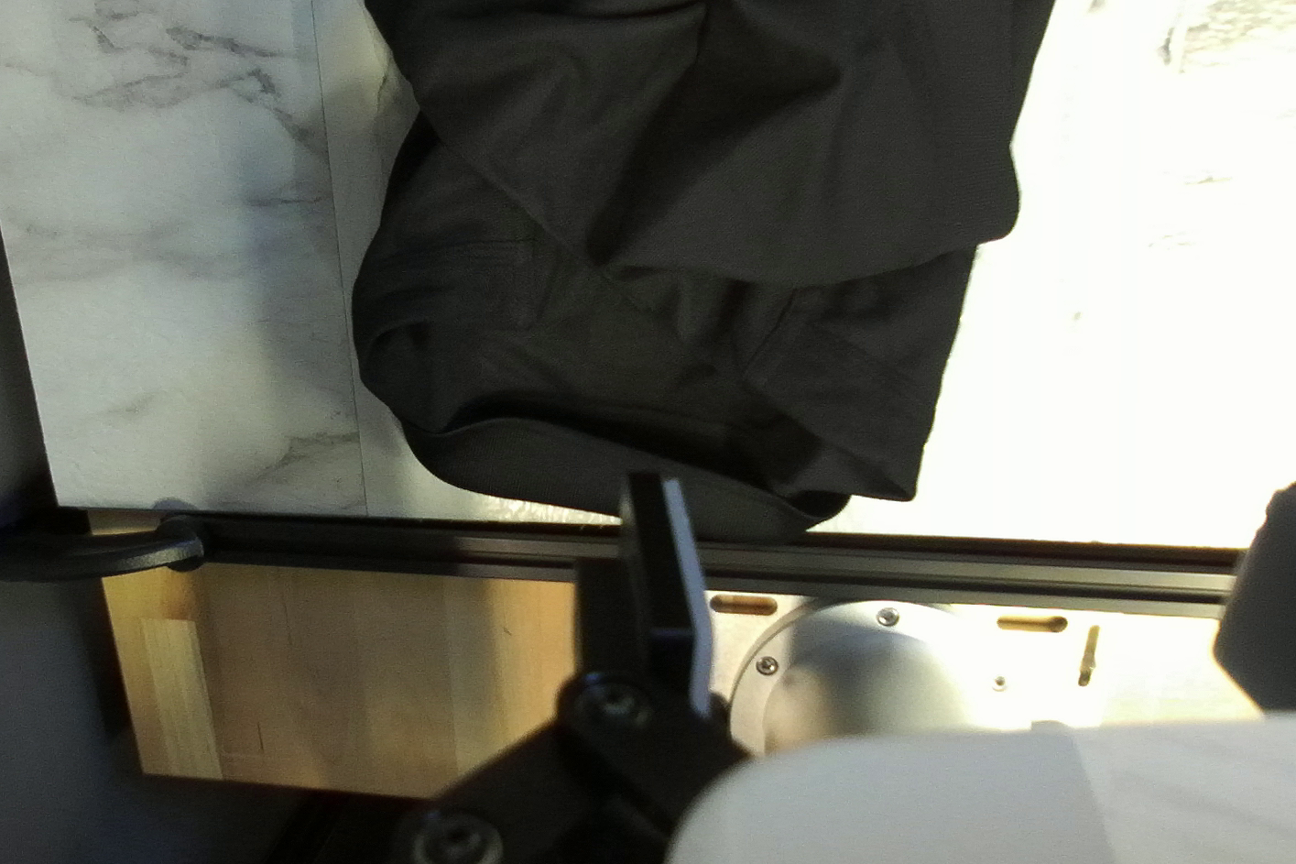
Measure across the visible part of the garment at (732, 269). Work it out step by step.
True size: about 21.5 cm
Opposite edges: (361, 269), (969, 269)
Size in pixels = 969 - 361 = 608 px
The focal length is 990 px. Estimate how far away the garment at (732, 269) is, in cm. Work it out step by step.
Depth = focal length * true size / size in pixels = 990 * 21.5 / 608 = 35.0 cm
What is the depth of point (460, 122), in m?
0.340
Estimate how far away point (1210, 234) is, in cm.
35.3
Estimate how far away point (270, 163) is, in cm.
40.4
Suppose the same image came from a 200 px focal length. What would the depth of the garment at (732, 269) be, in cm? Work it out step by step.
Depth = focal length * true size / size in pixels = 200 * 21.5 / 608 = 7.1 cm
